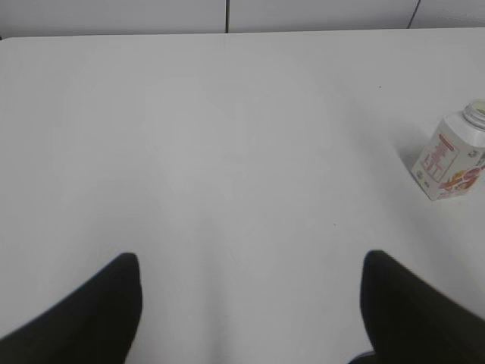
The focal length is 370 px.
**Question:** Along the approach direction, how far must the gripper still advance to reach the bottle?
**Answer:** 22.0 cm.

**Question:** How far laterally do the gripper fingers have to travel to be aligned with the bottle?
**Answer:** 18.3 cm to the right.

